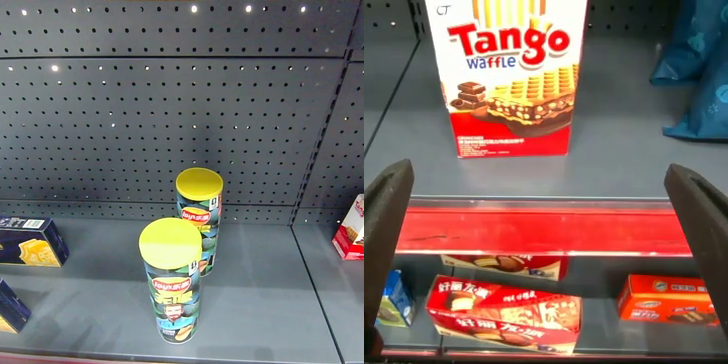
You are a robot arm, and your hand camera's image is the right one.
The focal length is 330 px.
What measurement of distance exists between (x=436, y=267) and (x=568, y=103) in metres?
0.49

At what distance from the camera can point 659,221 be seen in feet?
0.84

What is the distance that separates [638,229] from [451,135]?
178 millimetres

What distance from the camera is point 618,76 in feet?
1.23

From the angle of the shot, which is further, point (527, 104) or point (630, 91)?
point (630, 91)

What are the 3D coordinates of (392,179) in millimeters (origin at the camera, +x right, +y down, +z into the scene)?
(-49, -1, 101)

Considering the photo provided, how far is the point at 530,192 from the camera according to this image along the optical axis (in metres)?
0.26

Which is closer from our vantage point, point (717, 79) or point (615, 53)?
point (717, 79)

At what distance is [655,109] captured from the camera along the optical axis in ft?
1.10

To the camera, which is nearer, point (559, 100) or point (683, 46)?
point (559, 100)

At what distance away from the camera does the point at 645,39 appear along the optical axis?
43.6 centimetres

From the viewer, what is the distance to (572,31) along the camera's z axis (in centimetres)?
20.7

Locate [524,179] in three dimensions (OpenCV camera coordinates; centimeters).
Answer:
(-1.9, -0.2, 26.3)

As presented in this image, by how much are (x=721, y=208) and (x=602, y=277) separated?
1.847ft

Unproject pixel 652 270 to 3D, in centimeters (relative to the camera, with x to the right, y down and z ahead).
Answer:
(19.6, 16.7, 64.1)

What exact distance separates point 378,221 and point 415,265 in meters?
0.59

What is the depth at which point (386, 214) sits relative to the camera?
0.301ft

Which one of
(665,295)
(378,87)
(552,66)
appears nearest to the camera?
(552,66)

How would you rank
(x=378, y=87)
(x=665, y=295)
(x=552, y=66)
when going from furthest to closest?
(x=665, y=295) > (x=378, y=87) > (x=552, y=66)

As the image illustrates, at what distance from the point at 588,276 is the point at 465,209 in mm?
442

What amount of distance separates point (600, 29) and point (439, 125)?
26.1 cm

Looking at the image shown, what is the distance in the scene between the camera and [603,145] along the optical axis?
11.61 inches

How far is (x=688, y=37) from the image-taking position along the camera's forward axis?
13.50 inches
